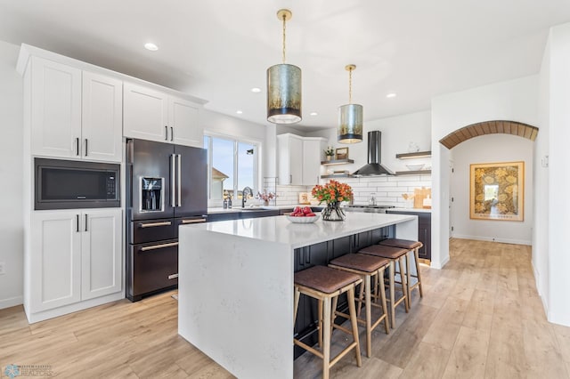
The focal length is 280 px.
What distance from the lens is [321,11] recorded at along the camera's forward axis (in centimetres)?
219

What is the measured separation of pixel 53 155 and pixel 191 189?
53.4 inches

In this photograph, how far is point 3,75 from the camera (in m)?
2.70

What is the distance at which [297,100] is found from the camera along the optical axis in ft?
6.79

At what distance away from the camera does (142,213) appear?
118 inches

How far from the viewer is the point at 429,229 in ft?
14.1

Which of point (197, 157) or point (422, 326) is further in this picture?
point (197, 157)

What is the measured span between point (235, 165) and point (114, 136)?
2559mm

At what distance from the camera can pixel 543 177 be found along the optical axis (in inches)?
115

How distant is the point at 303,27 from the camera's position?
2.41 m

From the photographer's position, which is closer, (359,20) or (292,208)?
(359,20)

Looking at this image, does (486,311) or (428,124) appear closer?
(486,311)

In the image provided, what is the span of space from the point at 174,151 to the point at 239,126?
216cm

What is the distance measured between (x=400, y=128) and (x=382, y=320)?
3.83 metres

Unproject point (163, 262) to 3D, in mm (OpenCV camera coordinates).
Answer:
(-1376, 821, 3160)

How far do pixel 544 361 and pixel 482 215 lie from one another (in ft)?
17.4

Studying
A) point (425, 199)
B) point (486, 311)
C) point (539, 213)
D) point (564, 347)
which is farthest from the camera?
point (425, 199)

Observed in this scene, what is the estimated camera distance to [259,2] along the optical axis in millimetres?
2098

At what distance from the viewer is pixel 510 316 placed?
258cm

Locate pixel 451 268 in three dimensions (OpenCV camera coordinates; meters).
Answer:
(2.51, 1.18, 4.19)

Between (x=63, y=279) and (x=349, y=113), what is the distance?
316 centimetres

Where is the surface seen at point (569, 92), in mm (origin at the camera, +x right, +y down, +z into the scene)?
(2478, -841, 2432)

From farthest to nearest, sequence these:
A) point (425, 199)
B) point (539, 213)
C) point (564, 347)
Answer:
point (425, 199) > point (539, 213) > point (564, 347)
